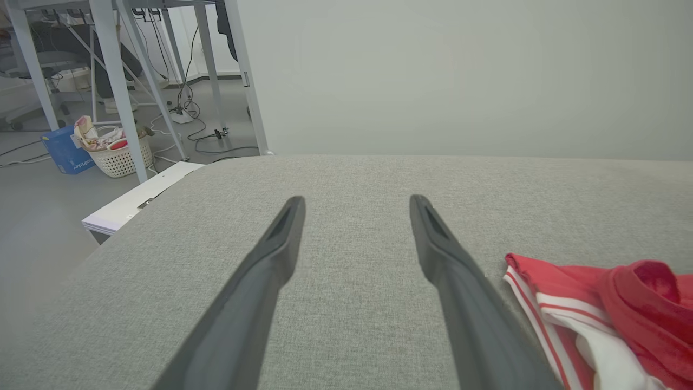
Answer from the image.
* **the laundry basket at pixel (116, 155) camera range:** 117.8 centimeters
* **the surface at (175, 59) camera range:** 199.7 centimeters
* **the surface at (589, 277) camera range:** 20.4 centimeters
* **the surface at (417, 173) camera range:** 38.6 centimeters
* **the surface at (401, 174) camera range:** 38.5 centimeters
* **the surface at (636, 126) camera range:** 55.8 centimeters
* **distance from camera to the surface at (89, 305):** 23.3 centimeters
